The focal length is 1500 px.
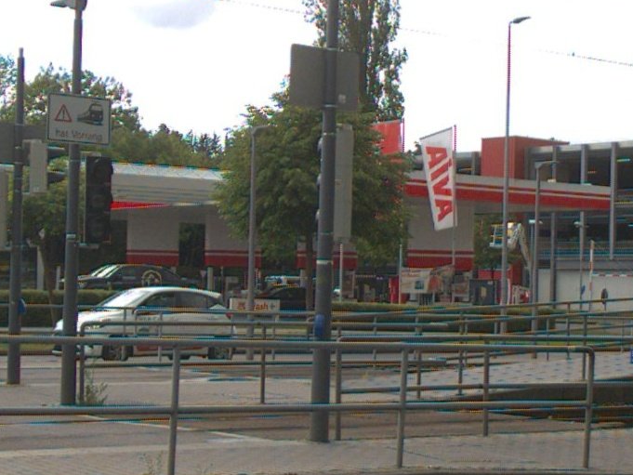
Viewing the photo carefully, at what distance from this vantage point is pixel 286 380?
21.4m

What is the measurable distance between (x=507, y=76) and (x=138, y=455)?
1539 inches

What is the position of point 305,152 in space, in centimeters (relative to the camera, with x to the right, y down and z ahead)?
(-32, -225, 4228)

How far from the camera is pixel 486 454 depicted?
12.3 metres

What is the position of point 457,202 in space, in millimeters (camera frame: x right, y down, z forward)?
(5284, -1266, 56163)

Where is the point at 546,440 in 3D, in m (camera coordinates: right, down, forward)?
(2.10, 1.77, 13.66)

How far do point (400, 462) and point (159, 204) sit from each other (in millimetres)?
61401

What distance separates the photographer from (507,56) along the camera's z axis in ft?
161

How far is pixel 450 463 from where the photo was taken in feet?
37.8

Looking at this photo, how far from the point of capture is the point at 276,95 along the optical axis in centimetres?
4443

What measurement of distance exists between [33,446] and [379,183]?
3068 cm

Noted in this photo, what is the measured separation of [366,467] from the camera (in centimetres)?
1099

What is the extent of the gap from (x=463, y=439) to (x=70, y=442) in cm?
355

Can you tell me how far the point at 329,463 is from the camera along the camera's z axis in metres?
11.0

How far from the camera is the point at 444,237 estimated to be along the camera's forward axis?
2637 inches

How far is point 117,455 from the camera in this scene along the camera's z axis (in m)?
11.1
